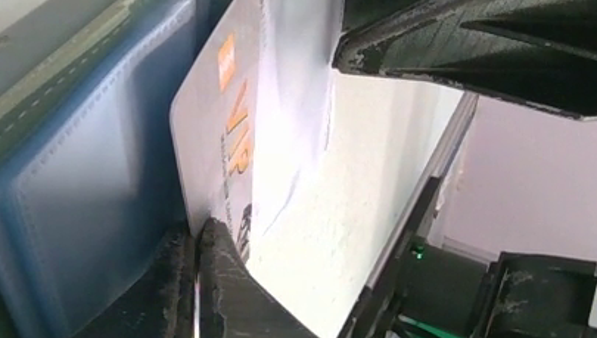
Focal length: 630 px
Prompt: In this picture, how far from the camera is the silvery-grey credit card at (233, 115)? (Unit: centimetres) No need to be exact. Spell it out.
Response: fourteen centimetres

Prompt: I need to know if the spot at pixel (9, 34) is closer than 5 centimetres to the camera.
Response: nope

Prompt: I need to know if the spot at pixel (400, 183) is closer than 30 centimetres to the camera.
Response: nope

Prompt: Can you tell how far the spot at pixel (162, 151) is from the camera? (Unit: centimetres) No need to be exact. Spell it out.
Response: twelve centimetres

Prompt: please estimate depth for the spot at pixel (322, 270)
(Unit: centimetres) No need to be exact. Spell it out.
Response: thirty-two centimetres

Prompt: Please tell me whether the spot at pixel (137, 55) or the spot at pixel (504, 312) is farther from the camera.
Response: the spot at pixel (504, 312)

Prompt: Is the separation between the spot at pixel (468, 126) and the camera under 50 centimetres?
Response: nope

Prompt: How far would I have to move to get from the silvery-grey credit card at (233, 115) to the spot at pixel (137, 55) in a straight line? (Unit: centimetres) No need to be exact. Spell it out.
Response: four centimetres

